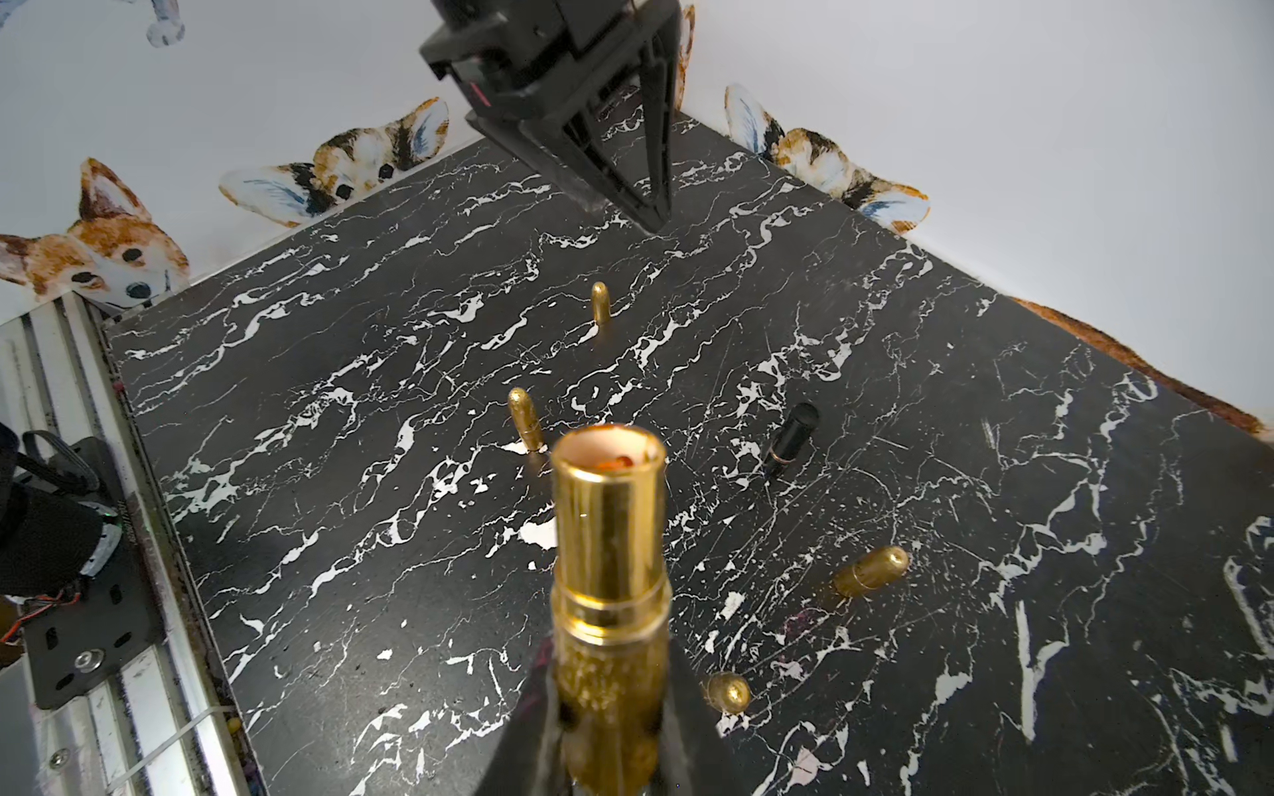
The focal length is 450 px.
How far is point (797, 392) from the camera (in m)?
0.40
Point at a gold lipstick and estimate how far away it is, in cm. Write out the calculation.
Location: (590, 642)
Endpoints: (553, 610), (668, 610)
Size in the image = 668 - 553 = 115 px
Actual size: about 1.8 cm
Depth = focal length * actual size / size in the image = 450 * 1.8 / 115 = 7.0 cm
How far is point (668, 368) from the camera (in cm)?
41.9
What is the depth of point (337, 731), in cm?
28.5
